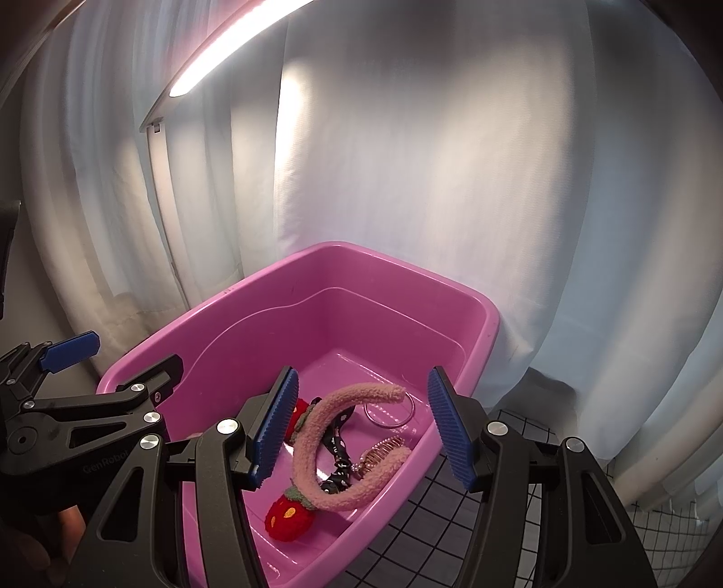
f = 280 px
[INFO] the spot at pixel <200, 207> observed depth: 388 millimetres.
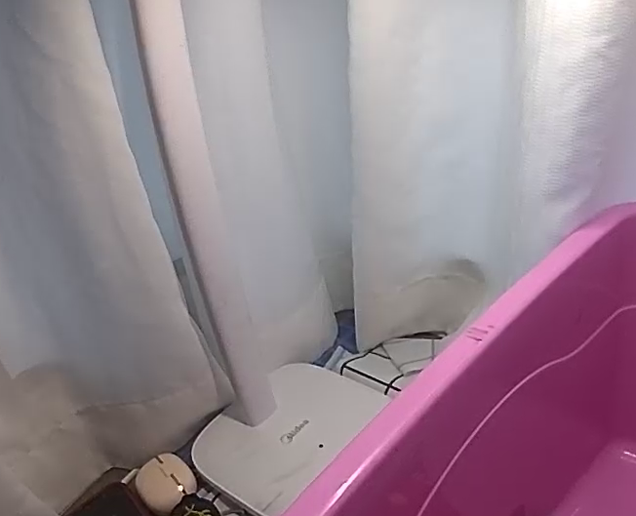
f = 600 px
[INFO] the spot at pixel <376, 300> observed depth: 479 millimetres.
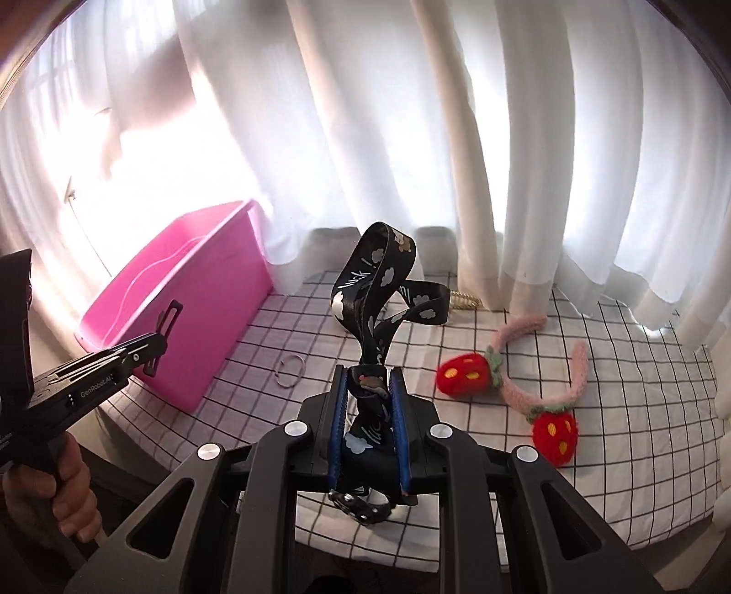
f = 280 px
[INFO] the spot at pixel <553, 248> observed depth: 288 millimetres.
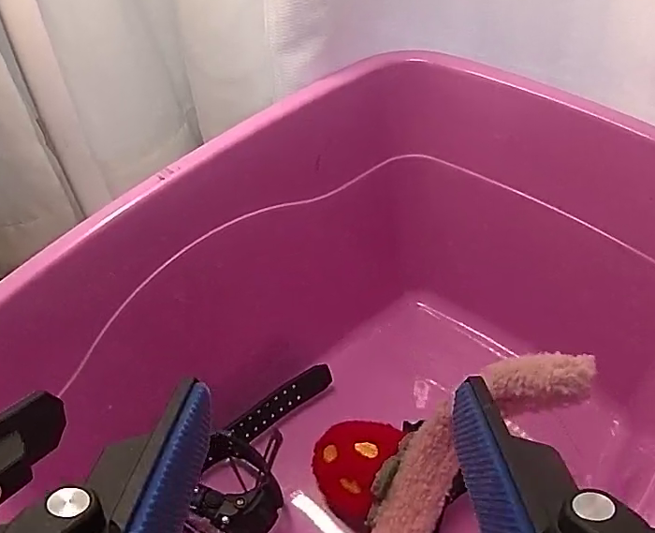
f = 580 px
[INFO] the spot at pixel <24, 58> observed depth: 347 millimetres.
